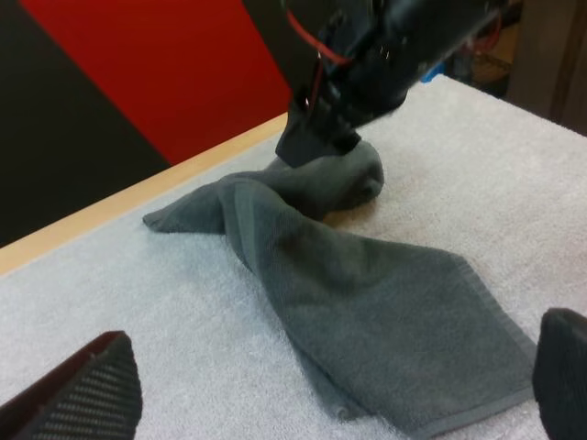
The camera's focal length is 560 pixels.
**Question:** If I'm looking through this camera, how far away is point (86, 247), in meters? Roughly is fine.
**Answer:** Point (86, 247) sits about 0.63 meters away.

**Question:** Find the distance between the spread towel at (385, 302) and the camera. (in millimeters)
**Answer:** The spread towel at (385, 302) sits about 508 millimeters away.

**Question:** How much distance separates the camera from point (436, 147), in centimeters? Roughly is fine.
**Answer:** Maybe 67 centimeters.

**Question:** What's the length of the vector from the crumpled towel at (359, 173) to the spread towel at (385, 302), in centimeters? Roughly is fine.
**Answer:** roughly 15 centimeters

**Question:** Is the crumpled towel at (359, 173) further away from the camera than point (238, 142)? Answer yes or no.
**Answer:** no

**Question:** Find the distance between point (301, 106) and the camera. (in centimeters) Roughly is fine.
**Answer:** I'd say 42 centimeters.

